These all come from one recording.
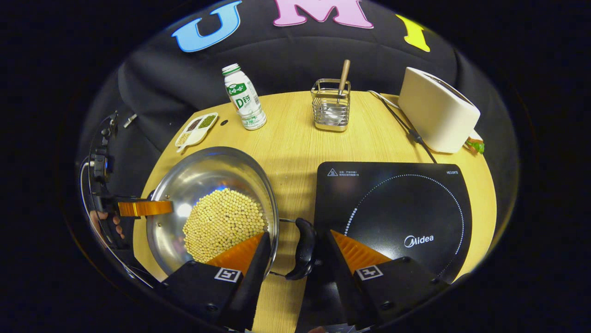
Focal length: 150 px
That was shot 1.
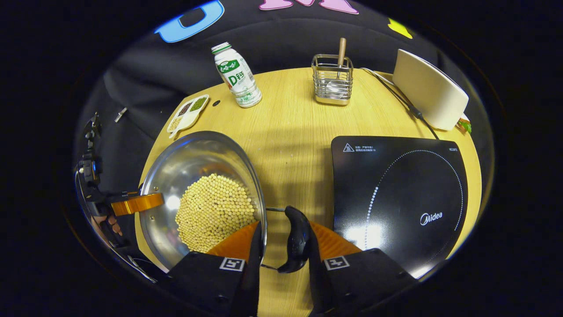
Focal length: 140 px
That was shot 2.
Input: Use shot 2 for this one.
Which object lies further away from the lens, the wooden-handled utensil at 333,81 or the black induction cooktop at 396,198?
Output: the wooden-handled utensil
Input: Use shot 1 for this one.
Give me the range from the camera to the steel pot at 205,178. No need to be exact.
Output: 23 cm
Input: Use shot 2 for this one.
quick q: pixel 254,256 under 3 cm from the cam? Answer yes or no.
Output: no
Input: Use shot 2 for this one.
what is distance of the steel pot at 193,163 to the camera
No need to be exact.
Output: 22 cm
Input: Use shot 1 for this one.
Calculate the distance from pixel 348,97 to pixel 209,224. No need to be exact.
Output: 36 cm
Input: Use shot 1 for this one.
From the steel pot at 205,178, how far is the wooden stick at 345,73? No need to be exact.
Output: 38 cm
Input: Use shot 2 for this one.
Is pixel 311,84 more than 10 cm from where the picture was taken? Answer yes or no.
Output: yes
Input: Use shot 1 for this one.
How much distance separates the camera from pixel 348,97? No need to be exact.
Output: 24 cm
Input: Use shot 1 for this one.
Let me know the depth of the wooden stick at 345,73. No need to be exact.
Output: 26 cm
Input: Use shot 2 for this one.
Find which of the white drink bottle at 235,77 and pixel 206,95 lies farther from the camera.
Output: pixel 206,95
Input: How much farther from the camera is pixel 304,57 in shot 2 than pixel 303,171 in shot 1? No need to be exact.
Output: 15 cm
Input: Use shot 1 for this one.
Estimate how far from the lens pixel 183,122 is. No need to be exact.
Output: 59 cm
